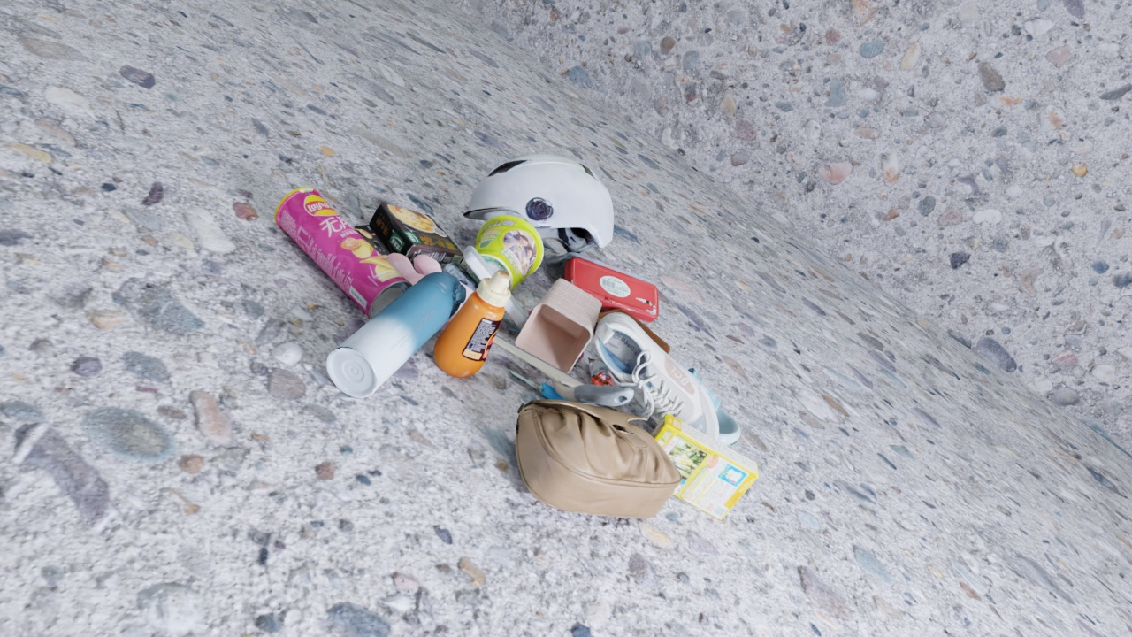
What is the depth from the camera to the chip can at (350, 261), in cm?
106.1
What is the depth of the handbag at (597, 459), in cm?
94.9
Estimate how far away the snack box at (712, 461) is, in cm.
104.7
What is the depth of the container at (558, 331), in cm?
117.9
